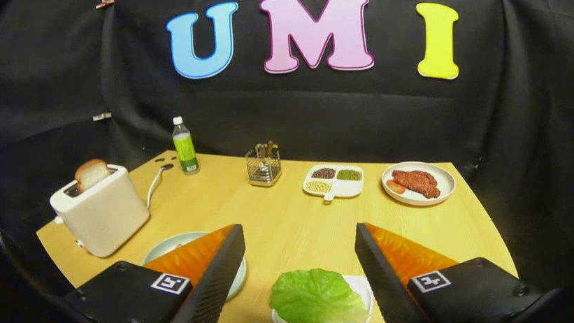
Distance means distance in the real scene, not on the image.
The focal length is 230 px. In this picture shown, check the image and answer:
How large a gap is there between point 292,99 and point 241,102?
0.648 ft

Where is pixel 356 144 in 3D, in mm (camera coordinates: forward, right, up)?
(777, 245, 66)

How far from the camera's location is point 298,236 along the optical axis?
1.491ft

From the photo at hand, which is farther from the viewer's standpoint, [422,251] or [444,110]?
[444,110]

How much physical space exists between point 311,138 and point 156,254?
2.105 feet

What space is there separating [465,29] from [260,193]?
0.912 metres

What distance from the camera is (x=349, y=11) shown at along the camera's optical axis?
21.48 inches

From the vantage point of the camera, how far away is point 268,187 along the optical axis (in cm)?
66.0

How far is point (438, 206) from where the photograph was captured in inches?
18.26

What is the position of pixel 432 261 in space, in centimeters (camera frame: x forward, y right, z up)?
(8.8, 7.0, -6.1)

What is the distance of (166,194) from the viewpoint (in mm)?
644

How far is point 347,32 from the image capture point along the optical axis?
0.585m

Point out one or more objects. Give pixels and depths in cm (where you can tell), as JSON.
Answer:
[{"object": "pale green plate", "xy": [180, 240]}, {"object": "small white tray", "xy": [363, 293], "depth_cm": 28.8}, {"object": "green bottle", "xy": [184, 146], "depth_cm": 72.4}, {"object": "cream toaster", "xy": [101, 210]}, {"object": "wire holder", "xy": [263, 165]}, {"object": "green lettuce leaf", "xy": [318, 298], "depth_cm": 27.2}]

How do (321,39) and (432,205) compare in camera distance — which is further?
(321,39)

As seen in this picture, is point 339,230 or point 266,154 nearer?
point 339,230

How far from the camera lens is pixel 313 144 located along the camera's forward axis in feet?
2.685

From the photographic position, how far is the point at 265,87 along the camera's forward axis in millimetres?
759

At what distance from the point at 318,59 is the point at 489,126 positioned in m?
0.720
